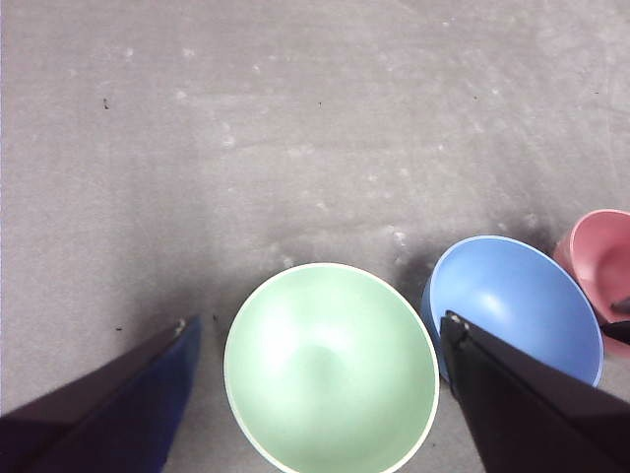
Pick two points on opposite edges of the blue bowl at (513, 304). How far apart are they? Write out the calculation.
Actual size ≈ 14.7 cm
Edge pixels: (425, 286), (597, 321)
Size in the image = √((597 - 425)² + (321 - 286)²) = 176 px
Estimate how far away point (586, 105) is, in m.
0.667
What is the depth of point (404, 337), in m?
0.344
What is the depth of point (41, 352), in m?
0.337
